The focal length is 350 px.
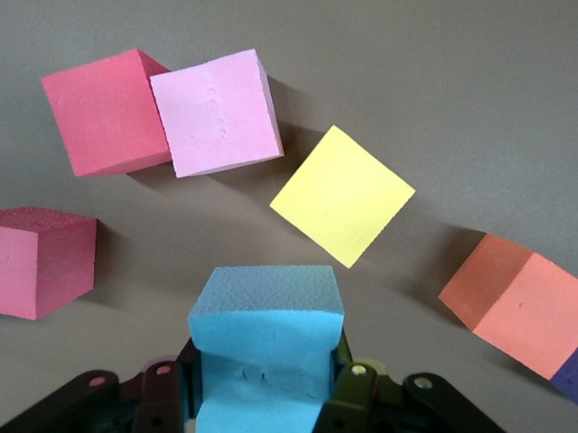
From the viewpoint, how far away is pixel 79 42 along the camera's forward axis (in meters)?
0.255

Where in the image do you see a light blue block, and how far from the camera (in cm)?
[266, 307], 12.8 cm

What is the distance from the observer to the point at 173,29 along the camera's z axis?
250mm

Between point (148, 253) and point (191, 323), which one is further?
point (148, 253)

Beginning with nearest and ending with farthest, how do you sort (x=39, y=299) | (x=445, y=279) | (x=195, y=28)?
(x=39, y=299) < (x=195, y=28) < (x=445, y=279)

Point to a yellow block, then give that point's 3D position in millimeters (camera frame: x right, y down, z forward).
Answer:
(343, 196), at (30, -14, 204)

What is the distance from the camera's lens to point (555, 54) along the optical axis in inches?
9.53

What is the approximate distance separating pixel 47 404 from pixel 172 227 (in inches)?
7.26

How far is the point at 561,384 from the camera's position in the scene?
25.6cm

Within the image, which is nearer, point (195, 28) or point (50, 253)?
point (50, 253)

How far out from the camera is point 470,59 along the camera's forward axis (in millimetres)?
245

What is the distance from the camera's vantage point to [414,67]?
24.8 cm

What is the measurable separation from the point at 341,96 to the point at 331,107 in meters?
0.011

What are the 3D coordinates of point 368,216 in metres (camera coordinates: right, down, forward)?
(0.045, -0.002, 0.205)

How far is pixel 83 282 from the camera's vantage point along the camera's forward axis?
271 millimetres

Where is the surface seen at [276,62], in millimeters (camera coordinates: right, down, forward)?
(-11, -114, 251)

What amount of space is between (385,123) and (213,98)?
0.126 meters

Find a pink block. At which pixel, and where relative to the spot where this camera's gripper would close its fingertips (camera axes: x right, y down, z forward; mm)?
[218,113], offset (-32, -124, 36)

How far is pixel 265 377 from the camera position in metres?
0.130

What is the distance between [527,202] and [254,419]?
0.806ft
